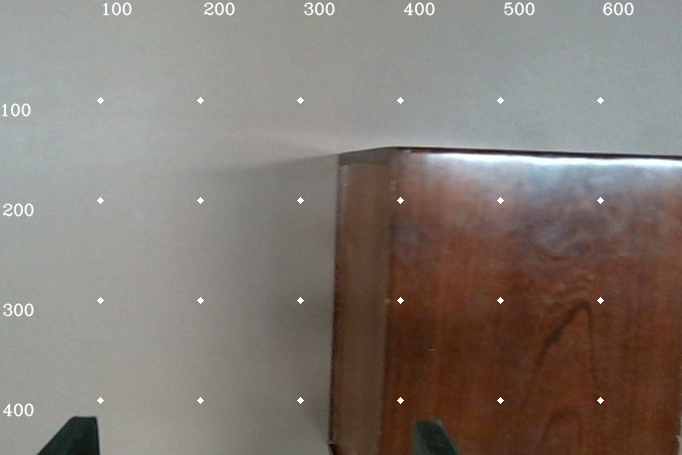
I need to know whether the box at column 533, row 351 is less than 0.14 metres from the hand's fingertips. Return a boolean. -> False
